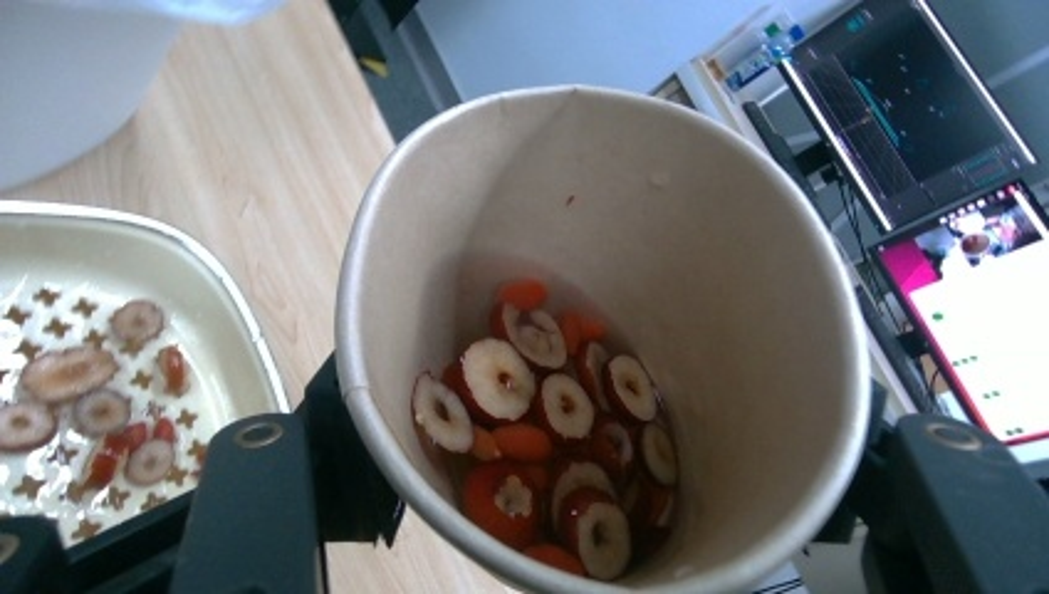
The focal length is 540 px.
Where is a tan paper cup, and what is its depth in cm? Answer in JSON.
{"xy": [577, 186], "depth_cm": 12.0}
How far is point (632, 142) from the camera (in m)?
0.106
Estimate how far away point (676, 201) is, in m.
0.111
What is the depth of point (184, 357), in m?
0.200
